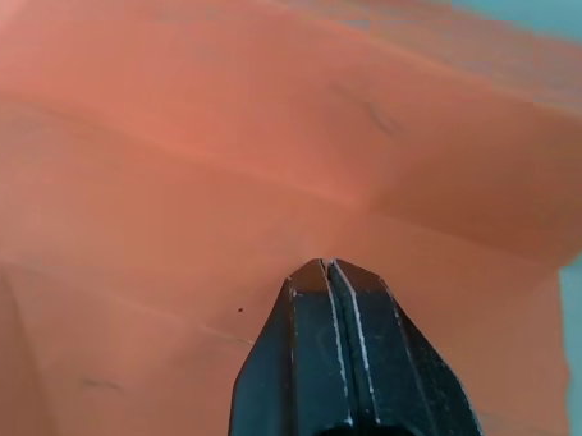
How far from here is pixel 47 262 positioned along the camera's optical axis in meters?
0.10

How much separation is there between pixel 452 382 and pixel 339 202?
58 mm

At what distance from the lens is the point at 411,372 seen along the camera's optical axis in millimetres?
63

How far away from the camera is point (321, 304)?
2.77 inches

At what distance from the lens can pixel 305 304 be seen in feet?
0.23

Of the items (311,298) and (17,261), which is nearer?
(311,298)

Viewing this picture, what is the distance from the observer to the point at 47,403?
85mm

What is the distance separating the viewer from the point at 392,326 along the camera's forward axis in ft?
0.23

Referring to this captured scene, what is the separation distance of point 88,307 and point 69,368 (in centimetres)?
1.2

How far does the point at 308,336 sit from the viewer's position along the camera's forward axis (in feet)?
0.21

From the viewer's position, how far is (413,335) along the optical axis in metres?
0.07

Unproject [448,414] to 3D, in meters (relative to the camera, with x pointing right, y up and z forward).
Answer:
(0.019, -0.024, 0.060)

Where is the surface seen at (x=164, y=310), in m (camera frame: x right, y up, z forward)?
(-0.025, -0.018, 0.097)

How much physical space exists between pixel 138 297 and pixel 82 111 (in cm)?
4.6

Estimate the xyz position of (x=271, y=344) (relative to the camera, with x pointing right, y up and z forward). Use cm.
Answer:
(-0.3, -1.7, 6.9)

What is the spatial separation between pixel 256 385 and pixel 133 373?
0.120ft

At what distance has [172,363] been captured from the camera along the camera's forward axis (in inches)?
3.59

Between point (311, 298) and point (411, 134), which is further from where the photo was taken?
point (411, 134)

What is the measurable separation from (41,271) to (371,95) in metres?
0.07

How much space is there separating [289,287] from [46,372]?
48 millimetres

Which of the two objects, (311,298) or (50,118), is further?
(50,118)
